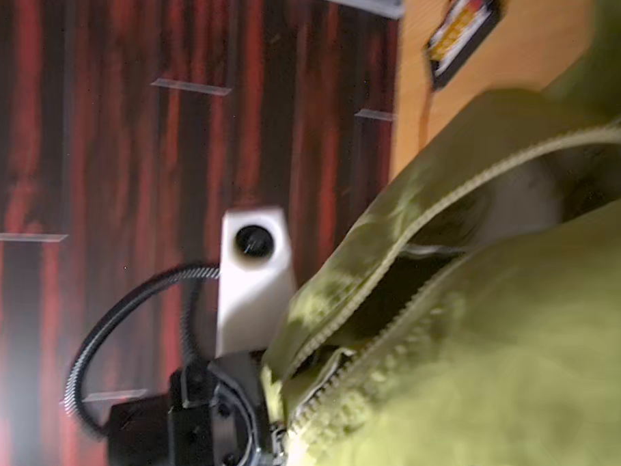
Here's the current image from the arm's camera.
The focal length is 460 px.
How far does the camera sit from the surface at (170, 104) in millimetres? 737
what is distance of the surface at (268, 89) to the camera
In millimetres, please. 777
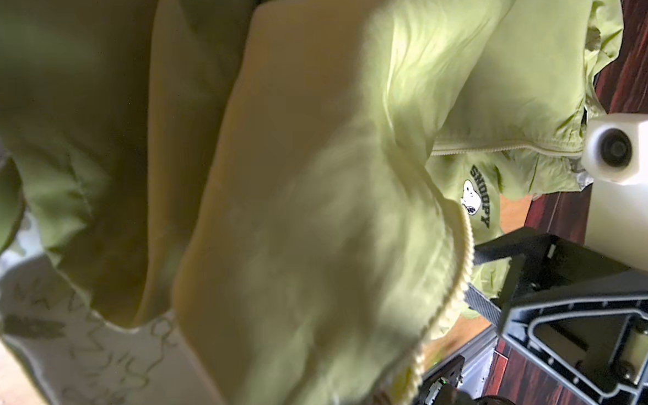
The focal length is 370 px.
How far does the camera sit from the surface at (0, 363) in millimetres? 173
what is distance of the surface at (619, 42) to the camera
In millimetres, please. 470
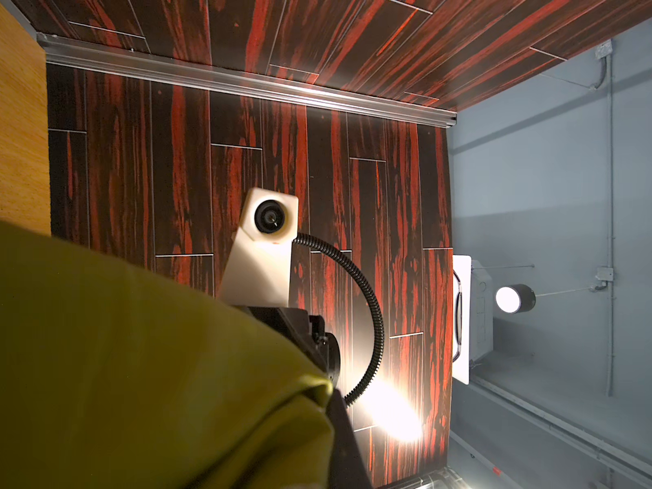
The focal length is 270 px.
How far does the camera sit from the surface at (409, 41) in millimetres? 511
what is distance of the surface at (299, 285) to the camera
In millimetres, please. 667
